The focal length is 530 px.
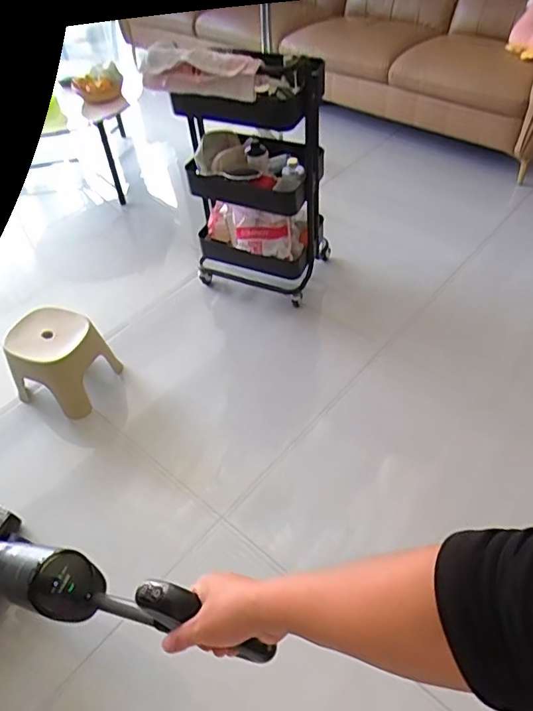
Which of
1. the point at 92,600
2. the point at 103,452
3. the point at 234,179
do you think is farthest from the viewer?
the point at 234,179

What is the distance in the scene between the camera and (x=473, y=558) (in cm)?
31.8

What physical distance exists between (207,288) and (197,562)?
109.9cm

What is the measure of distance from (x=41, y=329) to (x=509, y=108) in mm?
2147

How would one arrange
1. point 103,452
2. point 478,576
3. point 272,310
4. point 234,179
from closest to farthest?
point 478,576, point 103,452, point 234,179, point 272,310

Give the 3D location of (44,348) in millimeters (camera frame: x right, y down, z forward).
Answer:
(-702, -22, 1675)

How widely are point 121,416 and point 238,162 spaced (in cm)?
98.4

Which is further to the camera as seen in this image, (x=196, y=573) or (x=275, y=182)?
(x=275, y=182)

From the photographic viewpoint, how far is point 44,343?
168.8 cm

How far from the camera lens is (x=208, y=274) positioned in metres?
2.142

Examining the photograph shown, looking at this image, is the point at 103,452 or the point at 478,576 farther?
the point at 103,452

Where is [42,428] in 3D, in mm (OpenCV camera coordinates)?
(-847, 276, 2004)

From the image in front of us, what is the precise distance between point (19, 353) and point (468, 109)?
87.00 inches

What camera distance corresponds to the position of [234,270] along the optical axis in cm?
205.6

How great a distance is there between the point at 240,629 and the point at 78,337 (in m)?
1.372

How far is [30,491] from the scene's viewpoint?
6.923 ft

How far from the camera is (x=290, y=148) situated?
1.837m

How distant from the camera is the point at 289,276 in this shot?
78.30 inches

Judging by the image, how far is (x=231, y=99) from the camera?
4.768 feet

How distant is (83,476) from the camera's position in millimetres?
1551

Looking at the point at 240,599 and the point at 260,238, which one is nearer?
the point at 240,599

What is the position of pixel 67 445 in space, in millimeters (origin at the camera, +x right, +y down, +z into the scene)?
(-767, 346, 2044)

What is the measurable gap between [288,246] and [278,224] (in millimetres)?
89
